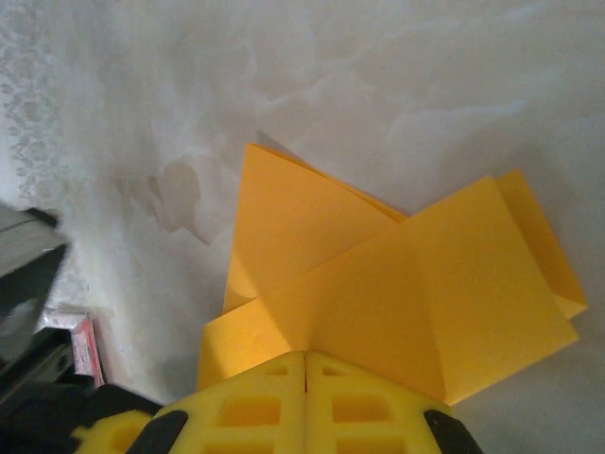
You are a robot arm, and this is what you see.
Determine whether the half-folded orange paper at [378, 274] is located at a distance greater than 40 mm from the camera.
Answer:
yes
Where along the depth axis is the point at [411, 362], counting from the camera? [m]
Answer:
Maybe 0.07 m.
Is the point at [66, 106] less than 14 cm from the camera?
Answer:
no
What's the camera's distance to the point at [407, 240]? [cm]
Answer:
Somewhere near 7 cm.
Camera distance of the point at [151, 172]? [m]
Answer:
Depth: 0.14 m.
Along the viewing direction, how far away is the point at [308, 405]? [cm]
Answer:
Approximately 7 cm.
